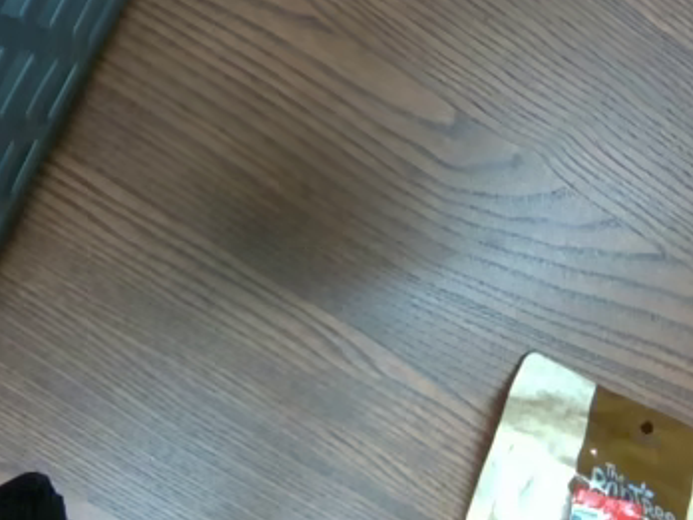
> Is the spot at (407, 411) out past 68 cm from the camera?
No.
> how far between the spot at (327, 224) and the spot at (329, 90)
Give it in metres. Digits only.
0.066
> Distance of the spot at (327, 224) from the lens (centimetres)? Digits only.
33.6
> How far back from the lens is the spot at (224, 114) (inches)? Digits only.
13.0
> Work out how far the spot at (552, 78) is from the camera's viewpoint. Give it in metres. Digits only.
0.320
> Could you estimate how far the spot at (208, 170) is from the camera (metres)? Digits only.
0.335
